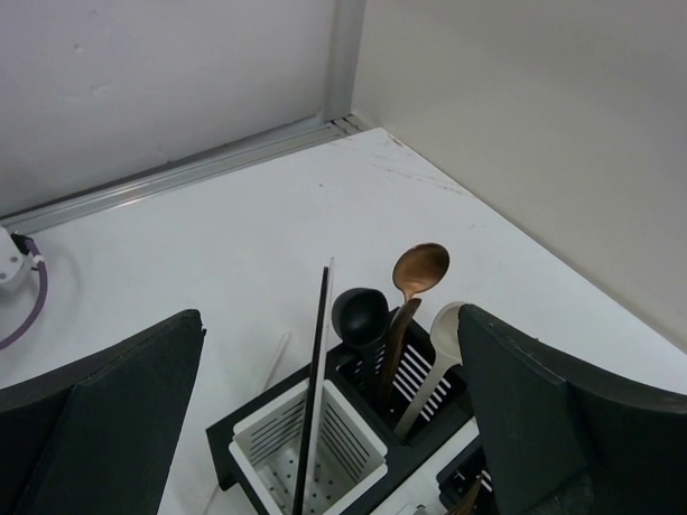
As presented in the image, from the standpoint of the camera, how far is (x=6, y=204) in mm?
640

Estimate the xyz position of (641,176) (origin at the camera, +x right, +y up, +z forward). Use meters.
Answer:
(0.359, 0.098, 0.527)

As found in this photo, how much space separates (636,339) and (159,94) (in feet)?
2.521

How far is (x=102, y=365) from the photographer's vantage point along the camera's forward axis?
3.72 inches

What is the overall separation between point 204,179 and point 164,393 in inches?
23.91

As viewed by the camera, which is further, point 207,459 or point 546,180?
point 546,180

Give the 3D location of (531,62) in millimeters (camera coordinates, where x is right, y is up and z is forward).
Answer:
(247, 257, 578)

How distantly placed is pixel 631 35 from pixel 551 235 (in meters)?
0.274

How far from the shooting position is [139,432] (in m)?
0.103

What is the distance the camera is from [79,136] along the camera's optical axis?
64.8 cm

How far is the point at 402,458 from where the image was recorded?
296 millimetres

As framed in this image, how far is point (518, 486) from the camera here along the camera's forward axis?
0.098 m

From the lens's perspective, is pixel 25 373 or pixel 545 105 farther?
pixel 545 105

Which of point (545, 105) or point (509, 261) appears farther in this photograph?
point (509, 261)

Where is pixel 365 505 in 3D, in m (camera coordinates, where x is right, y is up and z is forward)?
(0.014, -0.155, 0.274)

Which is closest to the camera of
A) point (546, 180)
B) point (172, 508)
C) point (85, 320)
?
point (172, 508)

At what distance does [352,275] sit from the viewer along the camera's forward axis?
1.899 feet

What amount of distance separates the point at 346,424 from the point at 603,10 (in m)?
0.522

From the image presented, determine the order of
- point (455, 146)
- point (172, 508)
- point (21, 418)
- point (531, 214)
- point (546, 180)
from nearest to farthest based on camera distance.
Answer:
point (21, 418)
point (172, 508)
point (546, 180)
point (531, 214)
point (455, 146)

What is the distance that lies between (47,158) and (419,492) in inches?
26.19

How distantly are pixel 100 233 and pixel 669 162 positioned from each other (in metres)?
0.695

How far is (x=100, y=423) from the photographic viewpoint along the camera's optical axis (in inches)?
3.43

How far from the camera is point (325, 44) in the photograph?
844 mm
